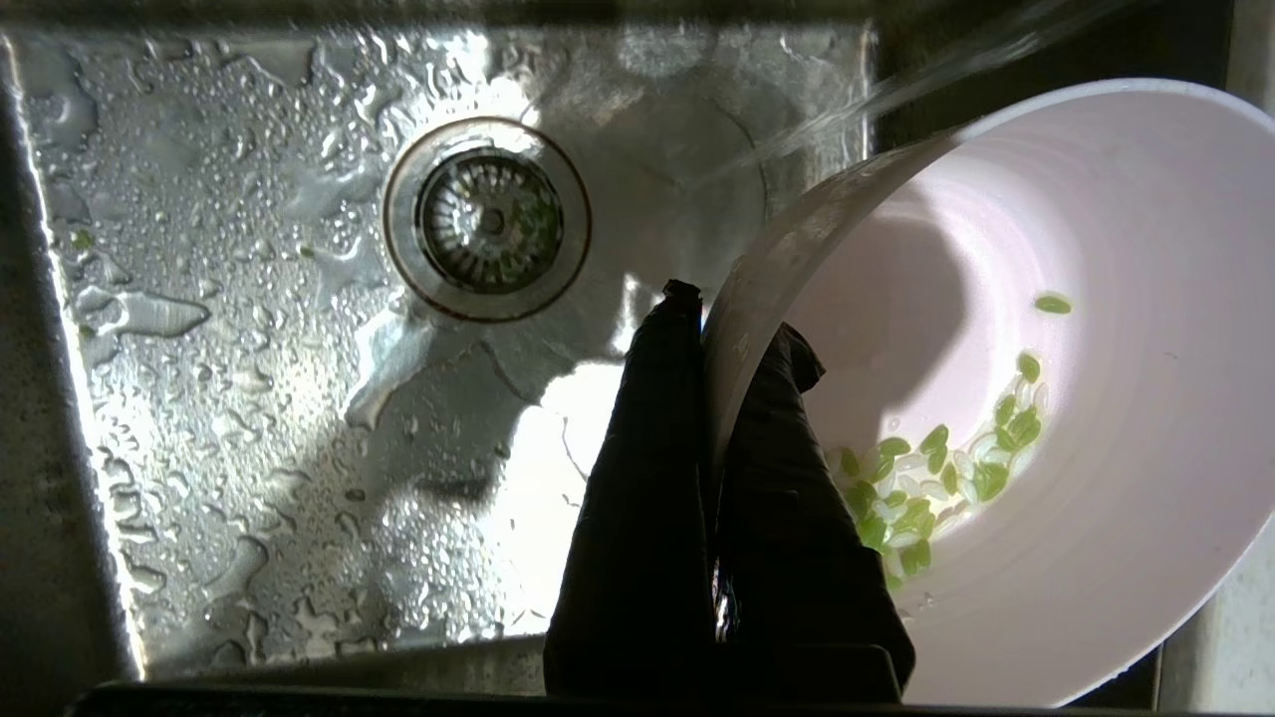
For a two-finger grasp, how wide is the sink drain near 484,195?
11.5 centimetres
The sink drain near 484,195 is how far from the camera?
37.3 centimetres
